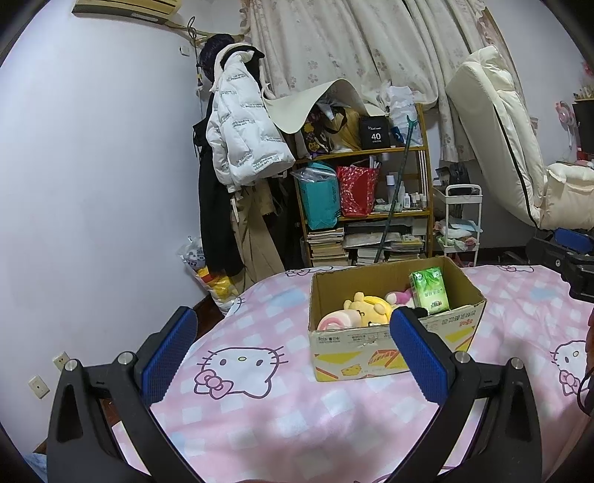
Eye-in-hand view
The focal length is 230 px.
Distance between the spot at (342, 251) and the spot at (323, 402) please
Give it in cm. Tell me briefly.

Somewhere around 97.9 cm.

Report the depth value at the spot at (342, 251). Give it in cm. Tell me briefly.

Depth: 119.5 cm.

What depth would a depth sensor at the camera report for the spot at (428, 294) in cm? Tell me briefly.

Around 30.7 cm.

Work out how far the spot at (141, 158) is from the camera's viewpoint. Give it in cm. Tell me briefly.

90.3 cm or so.

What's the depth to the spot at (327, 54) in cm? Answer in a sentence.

That's 106.9 cm.

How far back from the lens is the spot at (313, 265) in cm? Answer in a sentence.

That's 127.4 cm.

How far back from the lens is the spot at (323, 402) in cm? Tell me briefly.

25.4 cm, roughly.

